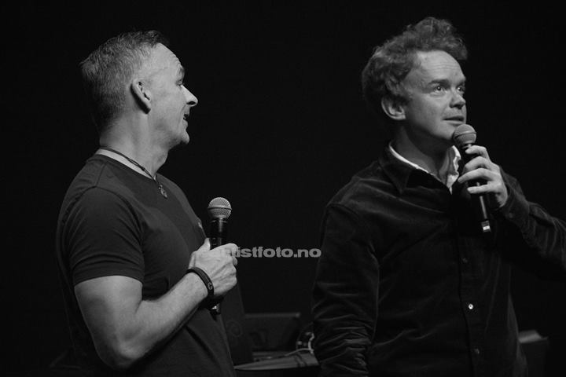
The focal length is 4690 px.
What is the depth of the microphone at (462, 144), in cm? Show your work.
Opposite edges: (464, 124), (482, 233)
True size across the view: about 23.8 cm
Apparent size = sqrt((482 - 464)^2 + (233 - 124)^2) = 110 px
Distance = focal length * true size / apparent size = 4690 * 23.8 / 110 = 1014.7 cm
